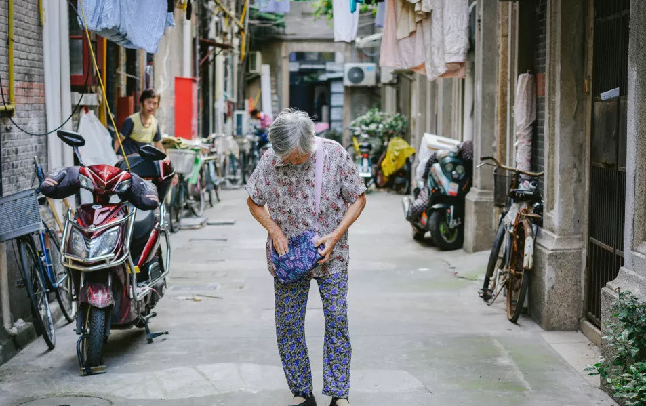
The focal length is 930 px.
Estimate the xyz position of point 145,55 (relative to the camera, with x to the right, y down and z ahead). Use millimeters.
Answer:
(-2883, -2399, 15130)

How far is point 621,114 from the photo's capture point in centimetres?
658

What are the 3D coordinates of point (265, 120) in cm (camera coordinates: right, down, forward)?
(-165, -235, 2678)

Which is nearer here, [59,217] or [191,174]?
[59,217]

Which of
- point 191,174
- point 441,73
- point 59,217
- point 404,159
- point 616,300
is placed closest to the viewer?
point 616,300

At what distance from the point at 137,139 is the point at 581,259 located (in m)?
6.21

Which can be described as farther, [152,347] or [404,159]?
[404,159]

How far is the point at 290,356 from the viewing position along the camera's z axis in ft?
18.3

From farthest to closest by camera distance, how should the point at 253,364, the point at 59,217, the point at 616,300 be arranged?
the point at 59,217, the point at 253,364, the point at 616,300

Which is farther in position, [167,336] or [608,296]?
[167,336]

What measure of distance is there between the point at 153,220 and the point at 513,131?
4.28m

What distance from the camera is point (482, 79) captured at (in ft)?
37.7

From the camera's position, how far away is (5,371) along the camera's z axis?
6548 mm

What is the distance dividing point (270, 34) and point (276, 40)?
0.36 m

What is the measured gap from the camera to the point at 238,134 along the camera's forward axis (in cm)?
2653

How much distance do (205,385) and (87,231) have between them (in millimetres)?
1361

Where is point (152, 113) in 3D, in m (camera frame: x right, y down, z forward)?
(-2.19, -1.15, 11.94)

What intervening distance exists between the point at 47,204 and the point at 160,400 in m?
3.31

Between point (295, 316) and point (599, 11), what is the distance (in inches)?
141

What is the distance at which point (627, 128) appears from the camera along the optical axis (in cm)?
587

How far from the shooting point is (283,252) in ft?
17.7

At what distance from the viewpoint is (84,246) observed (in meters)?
6.44

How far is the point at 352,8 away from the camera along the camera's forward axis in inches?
407
